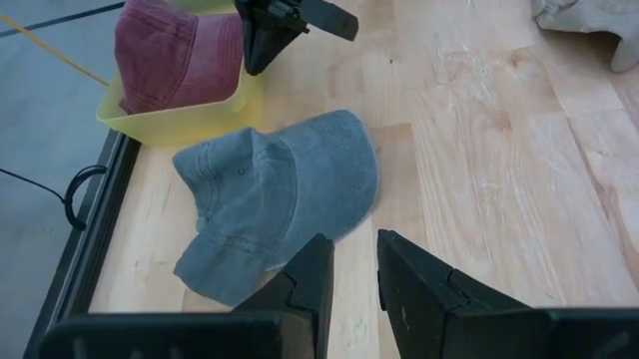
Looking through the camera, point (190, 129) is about 0.375 metres away.
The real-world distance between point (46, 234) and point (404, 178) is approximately 1.964 metres.
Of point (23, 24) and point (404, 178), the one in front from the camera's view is point (404, 178).
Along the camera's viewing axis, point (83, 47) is 2.365 metres out.
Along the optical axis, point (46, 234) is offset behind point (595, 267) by 1.358 metres.
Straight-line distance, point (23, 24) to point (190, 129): 3.665 metres.
